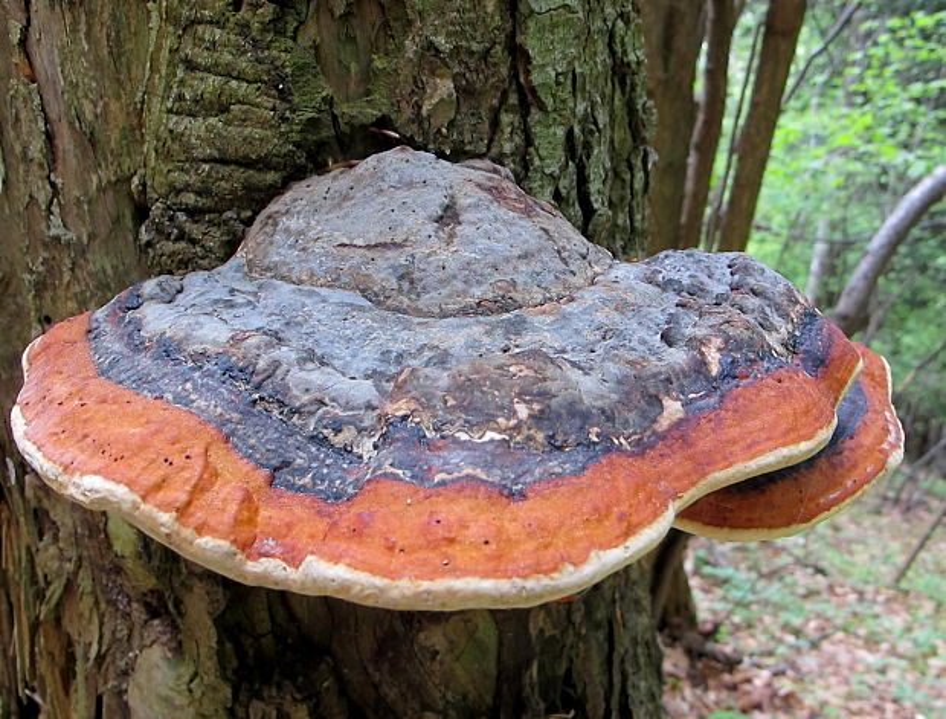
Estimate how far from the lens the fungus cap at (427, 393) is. 24.1 cm.
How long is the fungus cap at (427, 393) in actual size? 24.0 cm.
